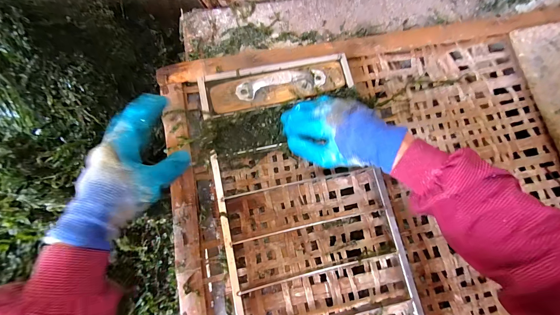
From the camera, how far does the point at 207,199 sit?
1.246 feet

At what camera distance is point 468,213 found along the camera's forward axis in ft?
0.85

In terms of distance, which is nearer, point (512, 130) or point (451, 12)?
point (512, 130)

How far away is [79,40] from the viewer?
41.8 centimetres

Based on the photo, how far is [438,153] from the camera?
0.29 m

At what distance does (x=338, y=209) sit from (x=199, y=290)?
232mm

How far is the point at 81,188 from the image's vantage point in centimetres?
24.9

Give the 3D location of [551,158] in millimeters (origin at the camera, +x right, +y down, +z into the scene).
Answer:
(457, 1, 423)

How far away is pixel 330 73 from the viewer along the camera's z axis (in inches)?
16.23

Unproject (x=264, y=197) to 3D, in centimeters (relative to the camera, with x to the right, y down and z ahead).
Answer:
(-2.3, 6.2, 38.6)

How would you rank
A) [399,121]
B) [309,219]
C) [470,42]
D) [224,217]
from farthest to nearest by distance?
[470,42] > [399,121] > [309,219] > [224,217]

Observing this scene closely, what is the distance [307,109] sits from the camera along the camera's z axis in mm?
367

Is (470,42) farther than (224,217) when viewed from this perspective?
Yes

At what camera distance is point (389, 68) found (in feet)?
1.49

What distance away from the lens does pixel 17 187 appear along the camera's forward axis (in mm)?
351

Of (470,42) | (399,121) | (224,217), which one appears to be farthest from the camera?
(470,42)

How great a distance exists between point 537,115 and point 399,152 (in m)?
0.34

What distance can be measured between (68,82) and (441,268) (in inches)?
25.31

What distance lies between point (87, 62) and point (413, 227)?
0.59 m

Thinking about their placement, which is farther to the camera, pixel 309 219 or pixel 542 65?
pixel 542 65

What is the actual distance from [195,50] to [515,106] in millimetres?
580

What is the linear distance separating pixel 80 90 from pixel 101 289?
32.1 centimetres

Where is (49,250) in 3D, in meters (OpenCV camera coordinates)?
(-0.203, 0.082, 0.221)
